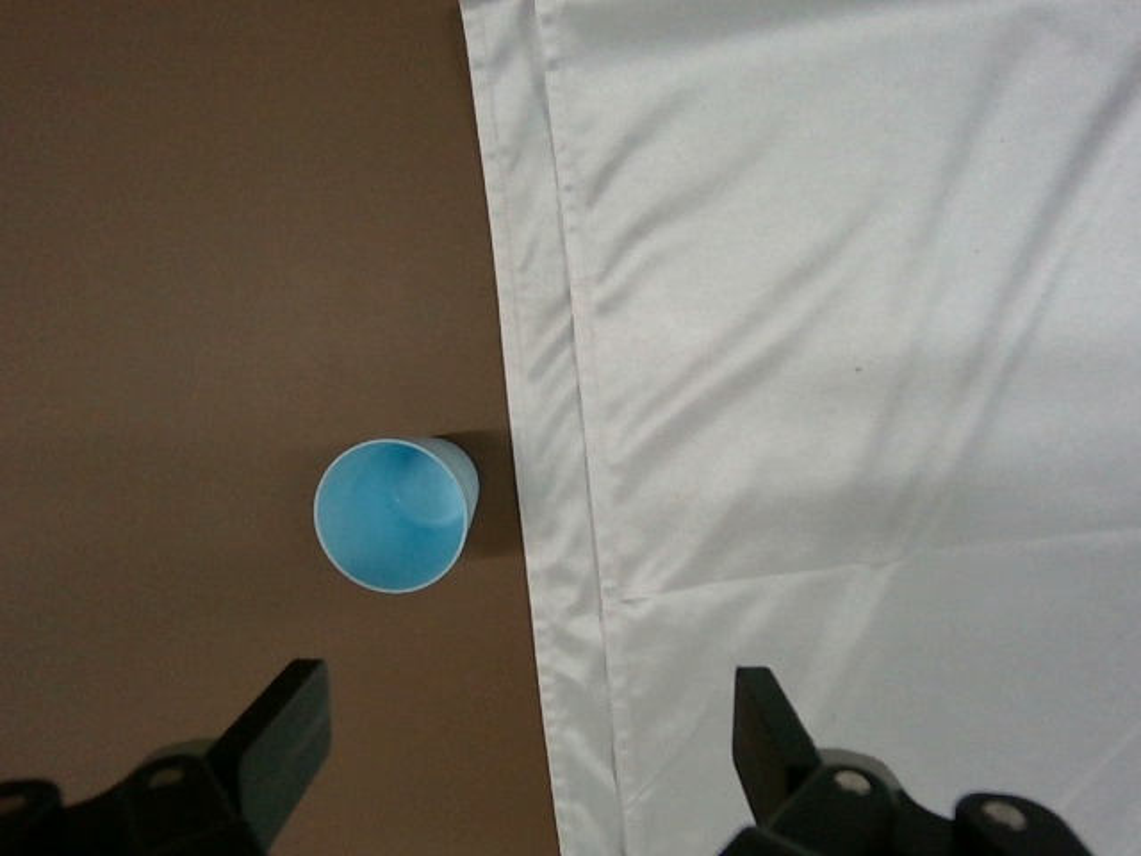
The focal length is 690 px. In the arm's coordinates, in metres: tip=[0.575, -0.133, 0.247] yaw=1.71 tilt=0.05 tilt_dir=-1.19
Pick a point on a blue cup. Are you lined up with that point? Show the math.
Blue cup: at (394, 507)
Where the gripper would land: (579, 498)
Offset right in the picture: about -0.112 m
Offset up in the picture: about -0.004 m
Picture right, in the arm's axes = (cos(yaw), sin(yaw)) = (cos(1.71), sin(1.71)) = (-0.139, 0.990)
Picture up, in the arm's axes = (-sin(yaw), cos(yaw)) = (-0.990, -0.139)
Move = offset right * picture right + offset up * picture up = -0.112 * (-0.139, 0.990) + (-0.004) * (-0.990, -0.139) = (0.020, -0.110) m
Goal = tip + move = (0.575, -0.133) + (0.020, -0.110) = (0.595, -0.243) m
Length of the move = sqrt(0.020^2 + (-0.110)^2) = 0.112 m
Lined up (within 0.02 m)? 0.112 >= 0.02, so no
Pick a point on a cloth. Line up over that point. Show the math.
Cloth: at (817, 248)
Where the gripper would land: (579, 498)
Offset right in the picture: about 0.137 m
Offset up in the picture: about 0.141 m
Picture right, in the arm's axes = (cos(yaw), sin(yaw)) = (cos(1.71), sin(1.71)) = (-0.139, 0.990)
Picture up, in the arm's axes = (-sin(yaw), cos(yaw)) = (-0.990, -0.139)
Move = offset right * picture right + offset up * picture up = 0.137 * (-0.139, 0.990) + 0.141 * (-0.990, -0.139) = (-0.159, 0.116) m
Goal = tip + move = (0.575, -0.133) + (-0.159, 0.116) = (0.416, -0.017) m
Length of the move = sqrt((-0.159)^2 + 0.116^2) = 0.197 m
Lined up before moving (within 0.02 m)? 0.197 >= 0.02, so no
